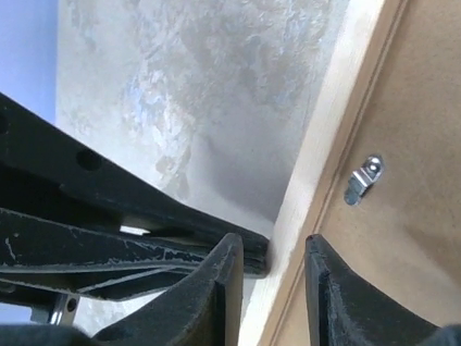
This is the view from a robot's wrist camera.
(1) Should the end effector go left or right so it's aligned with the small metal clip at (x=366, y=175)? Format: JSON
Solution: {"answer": "right"}
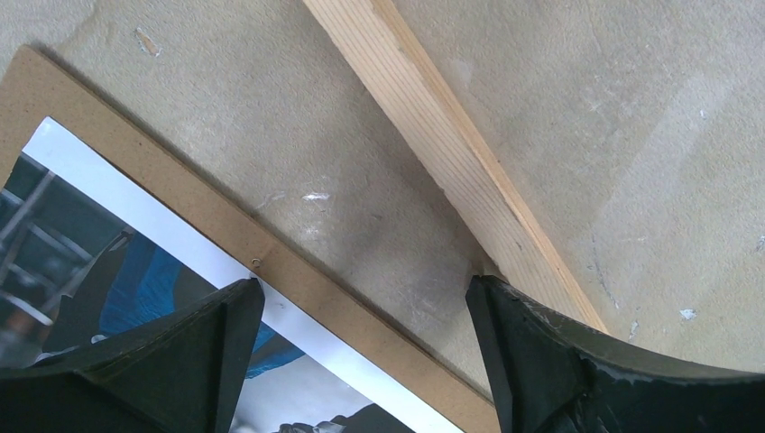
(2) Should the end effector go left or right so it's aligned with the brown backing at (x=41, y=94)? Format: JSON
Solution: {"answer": "left"}
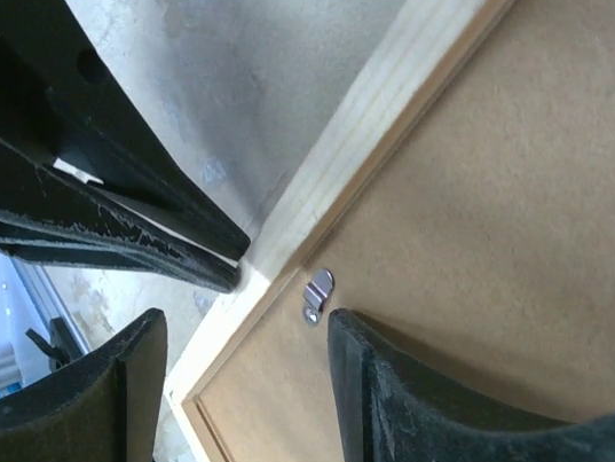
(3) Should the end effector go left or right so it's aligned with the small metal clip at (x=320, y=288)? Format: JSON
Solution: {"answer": "right"}
